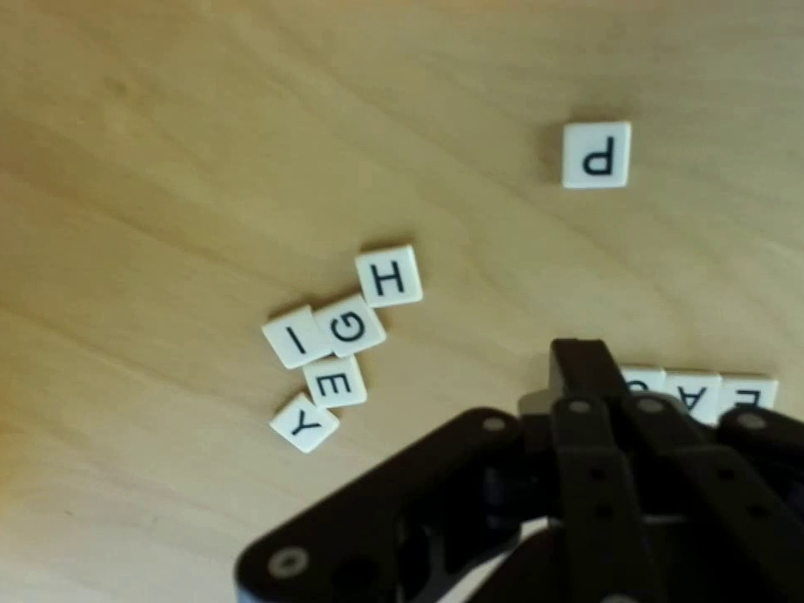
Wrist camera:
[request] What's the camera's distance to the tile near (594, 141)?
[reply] That's 179 mm.
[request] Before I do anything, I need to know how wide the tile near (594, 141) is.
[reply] 19 mm
